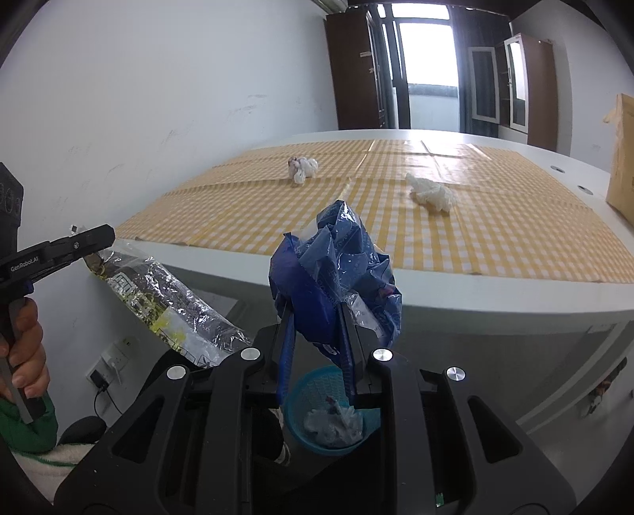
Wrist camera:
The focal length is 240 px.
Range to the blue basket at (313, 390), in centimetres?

It's roughly 68.0 cm from the lens.

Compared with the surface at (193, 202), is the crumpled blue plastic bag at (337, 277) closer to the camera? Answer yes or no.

yes

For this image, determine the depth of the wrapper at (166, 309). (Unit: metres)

Maybe 0.165 m.

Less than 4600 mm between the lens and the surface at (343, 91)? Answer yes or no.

yes

